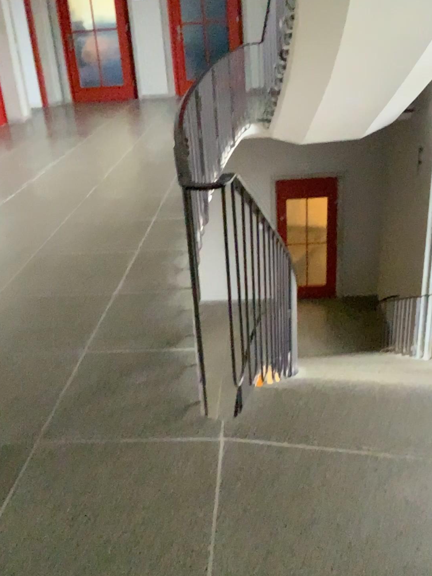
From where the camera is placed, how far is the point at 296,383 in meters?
2.76

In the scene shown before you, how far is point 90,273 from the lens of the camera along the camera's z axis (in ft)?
12.9

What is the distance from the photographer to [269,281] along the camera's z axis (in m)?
3.19

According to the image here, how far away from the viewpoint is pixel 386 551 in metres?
1.76

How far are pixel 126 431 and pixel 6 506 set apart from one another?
1.66ft

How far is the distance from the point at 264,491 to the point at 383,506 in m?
0.37

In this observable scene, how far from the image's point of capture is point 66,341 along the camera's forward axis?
3.10 m

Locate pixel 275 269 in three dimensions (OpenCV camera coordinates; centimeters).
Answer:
(30, -9, 322)

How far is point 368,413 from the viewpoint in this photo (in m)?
2.40

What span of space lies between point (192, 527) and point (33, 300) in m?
2.05

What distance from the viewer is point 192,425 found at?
7.84ft

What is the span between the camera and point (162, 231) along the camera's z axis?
4.54m

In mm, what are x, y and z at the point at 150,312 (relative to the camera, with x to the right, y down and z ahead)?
(-346, 126, 3352)

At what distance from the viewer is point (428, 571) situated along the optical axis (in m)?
1.69

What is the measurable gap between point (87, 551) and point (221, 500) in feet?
1.44

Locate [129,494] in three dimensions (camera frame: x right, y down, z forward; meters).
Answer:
(-0.28, 0.67, 2.06)
